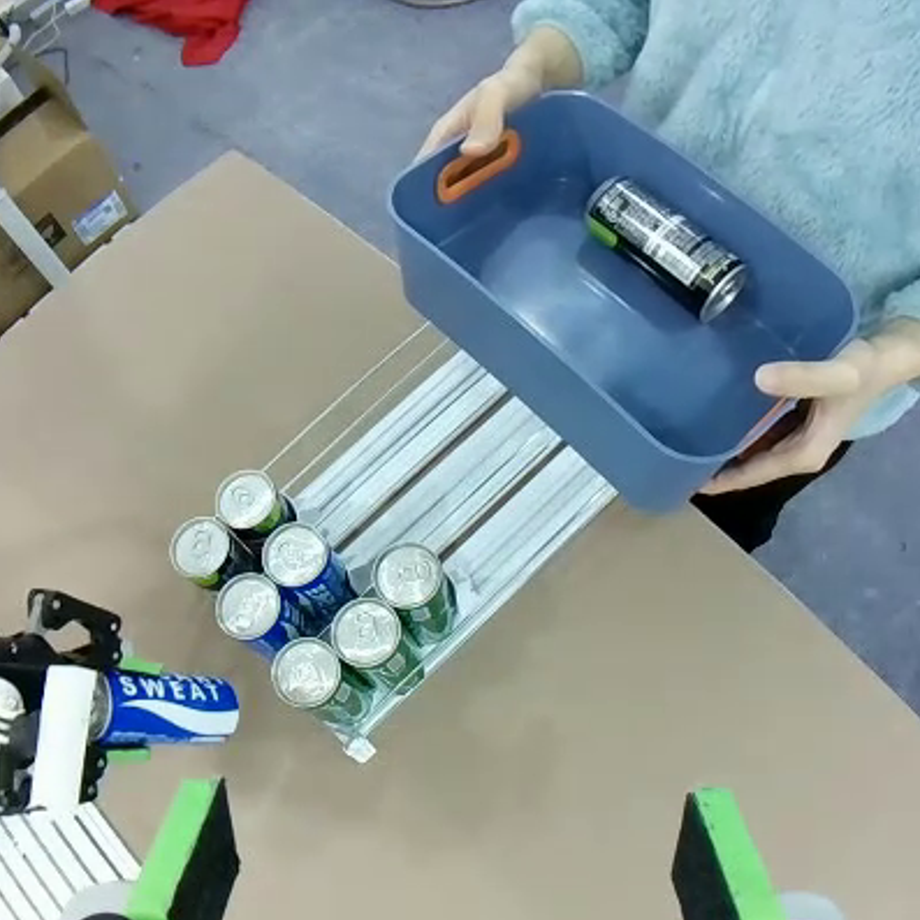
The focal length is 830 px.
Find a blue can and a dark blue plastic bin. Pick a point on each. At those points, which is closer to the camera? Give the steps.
Blue can: at (300, 561), depth ≈ 62.3 cm
Dark blue plastic bin: at (645, 388), depth ≈ 56.6 cm
Comparison: 56.6 < 62.3
Answer: dark blue plastic bin
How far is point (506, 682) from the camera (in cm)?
72.3
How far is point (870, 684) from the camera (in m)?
0.688
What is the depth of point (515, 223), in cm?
60.9
